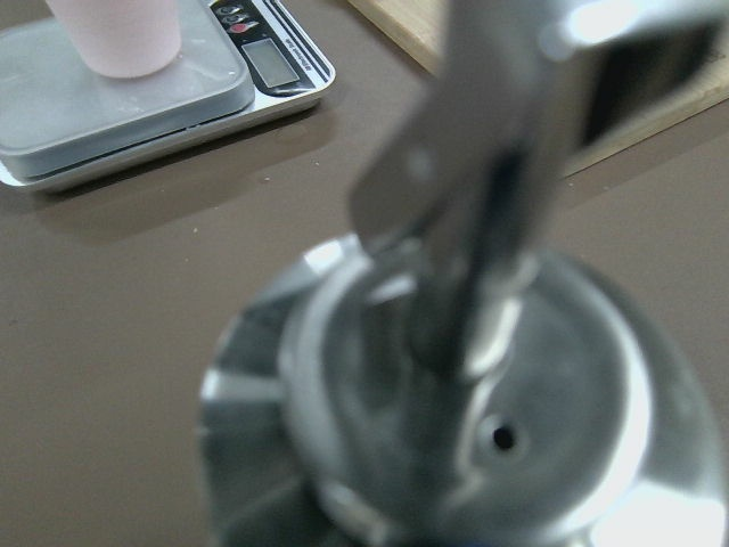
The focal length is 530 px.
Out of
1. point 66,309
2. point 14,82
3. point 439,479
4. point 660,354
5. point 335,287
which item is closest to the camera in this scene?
point 439,479

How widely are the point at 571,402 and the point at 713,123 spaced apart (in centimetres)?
27.9

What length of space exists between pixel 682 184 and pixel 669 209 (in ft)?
0.077

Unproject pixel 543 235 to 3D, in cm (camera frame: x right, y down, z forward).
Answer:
(8.6, -1.8, 25.4)

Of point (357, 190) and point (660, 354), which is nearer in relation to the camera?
point (357, 190)

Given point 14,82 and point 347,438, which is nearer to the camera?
point 347,438

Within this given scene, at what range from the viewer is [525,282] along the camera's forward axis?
0.386 feet

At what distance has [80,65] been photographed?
0.318 metres

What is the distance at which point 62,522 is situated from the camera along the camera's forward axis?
0.659 feet

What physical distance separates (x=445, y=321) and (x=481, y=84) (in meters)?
0.061

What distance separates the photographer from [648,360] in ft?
0.526

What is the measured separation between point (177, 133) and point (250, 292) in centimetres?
11.2

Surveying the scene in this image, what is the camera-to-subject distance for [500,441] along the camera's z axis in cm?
12.7

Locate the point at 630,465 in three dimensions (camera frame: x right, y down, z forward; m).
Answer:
(0.062, 0.045, 0.123)

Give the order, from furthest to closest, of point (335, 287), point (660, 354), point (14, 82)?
point (14, 82) → point (660, 354) → point (335, 287)

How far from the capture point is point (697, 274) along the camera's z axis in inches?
10.14

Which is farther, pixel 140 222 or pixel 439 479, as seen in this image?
pixel 140 222

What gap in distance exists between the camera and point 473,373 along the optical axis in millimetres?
132

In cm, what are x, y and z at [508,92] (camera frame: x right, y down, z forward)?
(2.0, -2.5, 7.3)

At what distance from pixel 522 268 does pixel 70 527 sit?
197mm

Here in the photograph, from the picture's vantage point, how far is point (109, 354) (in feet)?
0.799

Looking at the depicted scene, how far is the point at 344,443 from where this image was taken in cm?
12.4

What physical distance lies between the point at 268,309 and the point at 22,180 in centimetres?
20.9
